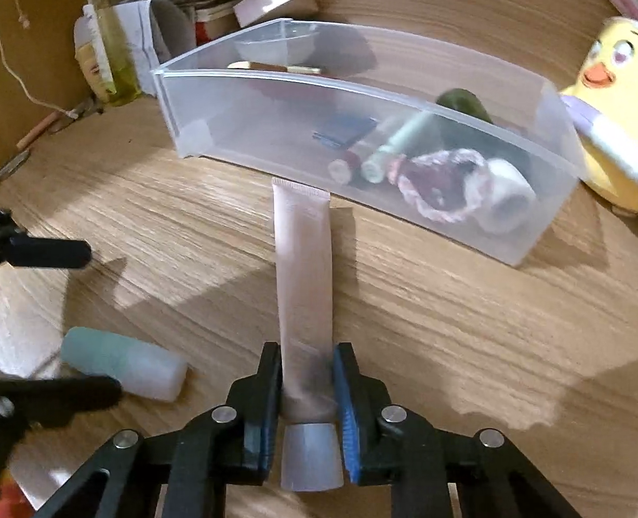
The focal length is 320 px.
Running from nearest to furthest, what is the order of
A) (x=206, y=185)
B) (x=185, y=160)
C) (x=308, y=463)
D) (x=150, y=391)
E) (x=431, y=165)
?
(x=308, y=463) → (x=150, y=391) → (x=431, y=165) → (x=206, y=185) → (x=185, y=160)

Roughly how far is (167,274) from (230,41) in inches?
7.66

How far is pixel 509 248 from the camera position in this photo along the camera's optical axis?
0.494ft

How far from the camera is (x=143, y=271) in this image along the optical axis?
0.16m

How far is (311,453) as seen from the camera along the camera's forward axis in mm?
89

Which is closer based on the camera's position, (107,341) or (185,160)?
(107,341)

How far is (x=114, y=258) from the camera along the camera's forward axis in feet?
0.55

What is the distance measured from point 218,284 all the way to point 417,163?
114 mm

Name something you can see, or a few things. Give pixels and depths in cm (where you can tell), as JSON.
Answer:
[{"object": "bin", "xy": [507, 234], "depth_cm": 14.5}, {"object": "tube", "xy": [305, 283], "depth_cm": 13.9}, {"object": "yellow chick", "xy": [636, 122]}, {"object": "pink scrunchie", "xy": [439, 185], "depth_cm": 14.8}]

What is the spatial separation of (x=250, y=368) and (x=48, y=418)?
8.6 cm

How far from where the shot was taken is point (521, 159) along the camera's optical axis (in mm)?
111

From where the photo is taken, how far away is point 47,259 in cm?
13.0

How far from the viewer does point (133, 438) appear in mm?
60

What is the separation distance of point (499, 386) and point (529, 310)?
47 mm

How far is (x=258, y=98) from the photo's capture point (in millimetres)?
157

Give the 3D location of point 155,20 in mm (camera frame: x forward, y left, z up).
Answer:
(235, 167, 256)

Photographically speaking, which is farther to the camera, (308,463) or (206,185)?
(206,185)

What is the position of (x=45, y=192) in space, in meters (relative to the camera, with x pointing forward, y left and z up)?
(0.224, 0.264, 0.070)
